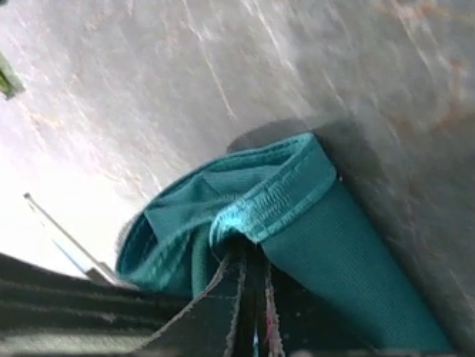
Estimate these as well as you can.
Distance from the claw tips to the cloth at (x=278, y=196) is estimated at 4.5 cm.
